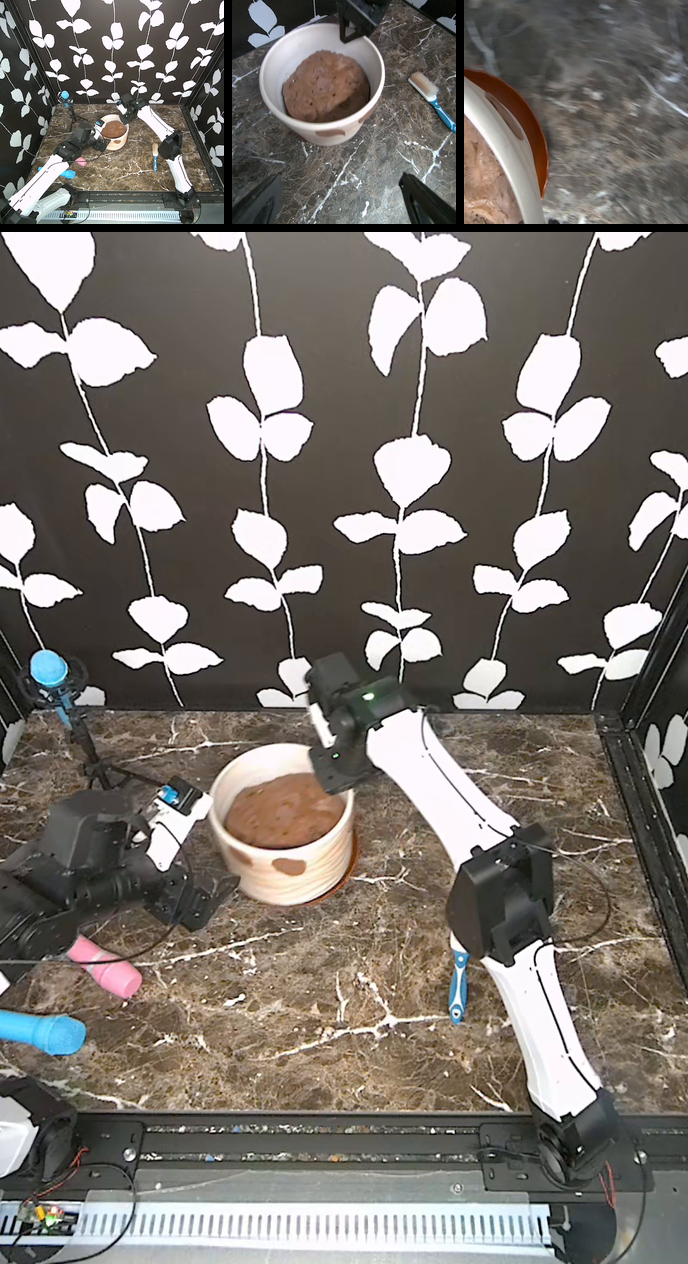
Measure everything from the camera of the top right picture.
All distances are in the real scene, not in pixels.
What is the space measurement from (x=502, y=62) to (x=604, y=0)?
0.158 meters

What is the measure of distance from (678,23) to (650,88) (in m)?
0.090

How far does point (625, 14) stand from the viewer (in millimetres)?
272

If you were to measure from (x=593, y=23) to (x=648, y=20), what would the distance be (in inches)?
3.00

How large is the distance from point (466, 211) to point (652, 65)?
0.906 feet

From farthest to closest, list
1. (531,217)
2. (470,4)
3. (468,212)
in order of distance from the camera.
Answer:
(470,4), (468,212), (531,217)

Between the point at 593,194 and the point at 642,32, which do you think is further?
the point at 642,32

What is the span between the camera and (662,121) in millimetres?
281

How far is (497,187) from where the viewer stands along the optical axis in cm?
10.5

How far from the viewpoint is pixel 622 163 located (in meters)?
0.265

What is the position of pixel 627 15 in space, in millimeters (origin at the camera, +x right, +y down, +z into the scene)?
(65, -120, 272)

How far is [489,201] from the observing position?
10.6 centimetres

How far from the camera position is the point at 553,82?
24.4 cm

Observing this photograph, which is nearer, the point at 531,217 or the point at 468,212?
the point at 531,217

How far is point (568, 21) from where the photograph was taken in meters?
0.252

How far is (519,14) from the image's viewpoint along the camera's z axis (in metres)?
0.236

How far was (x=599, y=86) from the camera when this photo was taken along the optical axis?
260 mm

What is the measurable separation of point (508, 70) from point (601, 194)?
0.207 meters

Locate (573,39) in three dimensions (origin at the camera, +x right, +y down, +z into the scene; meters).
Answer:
(-0.006, -0.090, 0.253)

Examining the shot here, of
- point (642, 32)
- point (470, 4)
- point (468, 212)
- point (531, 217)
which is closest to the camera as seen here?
point (531, 217)

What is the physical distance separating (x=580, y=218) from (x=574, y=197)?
0.030 metres

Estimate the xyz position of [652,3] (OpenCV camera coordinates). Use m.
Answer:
(0.097, -0.136, 0.281)

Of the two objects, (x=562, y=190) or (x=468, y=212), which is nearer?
(x=468, y=212)
